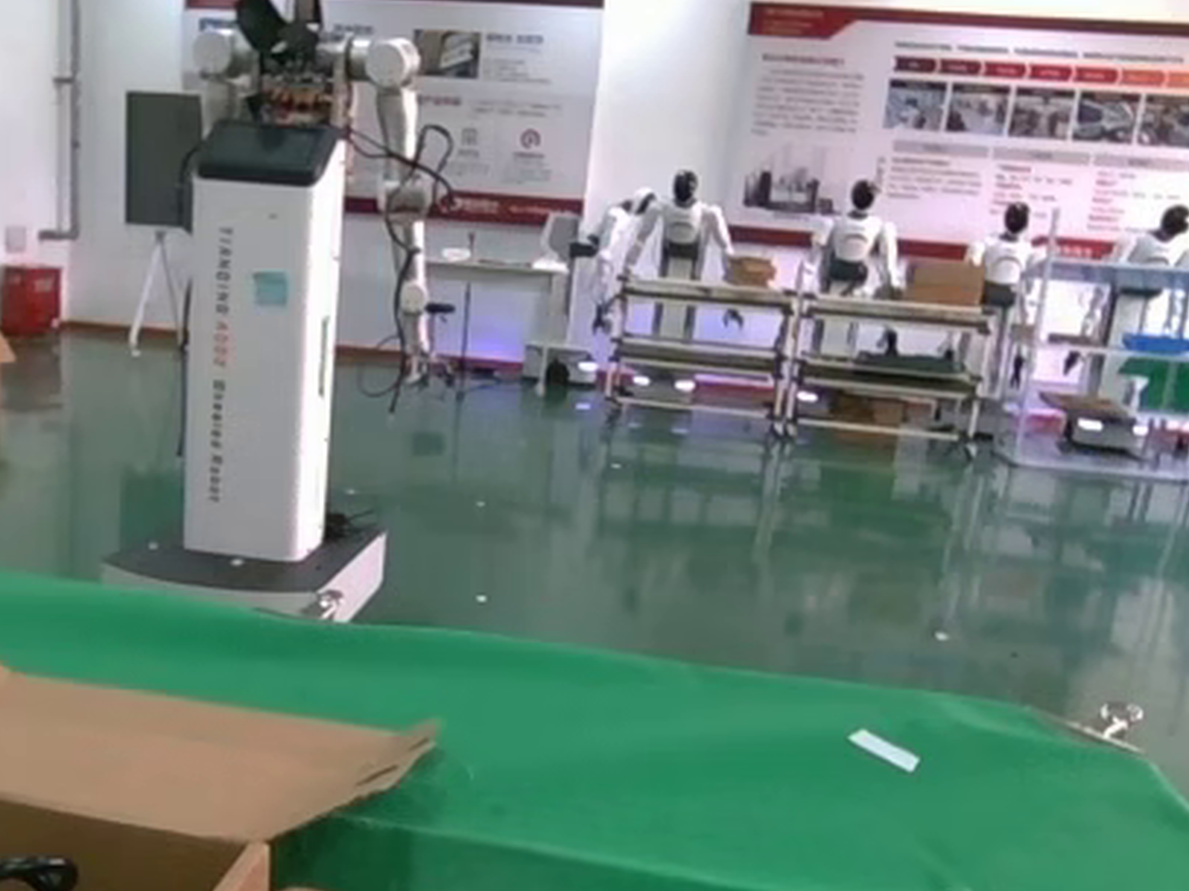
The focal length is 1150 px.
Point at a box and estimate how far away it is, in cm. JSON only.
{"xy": [936, 284], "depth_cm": 566.6}
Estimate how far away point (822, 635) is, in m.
3.236
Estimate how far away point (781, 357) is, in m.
5.816
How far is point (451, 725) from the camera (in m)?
0.666
